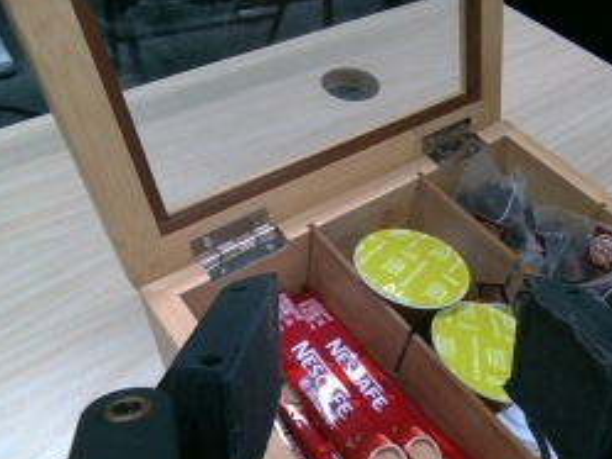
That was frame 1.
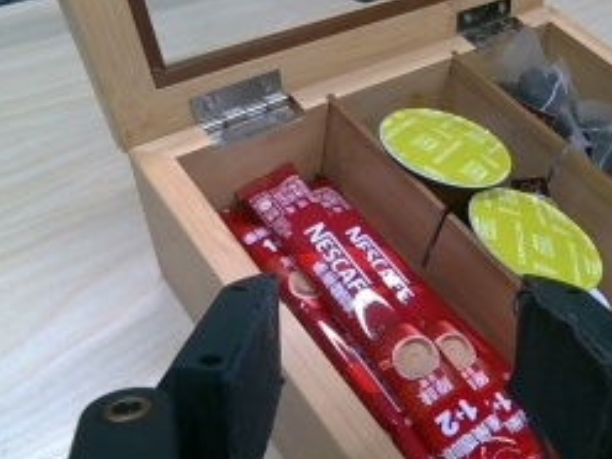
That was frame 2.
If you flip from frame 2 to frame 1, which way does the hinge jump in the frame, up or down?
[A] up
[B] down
[B]
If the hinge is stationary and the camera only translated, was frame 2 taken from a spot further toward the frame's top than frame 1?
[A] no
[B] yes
[A]
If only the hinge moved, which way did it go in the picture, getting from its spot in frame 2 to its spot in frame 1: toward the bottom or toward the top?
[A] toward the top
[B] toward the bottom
[B]
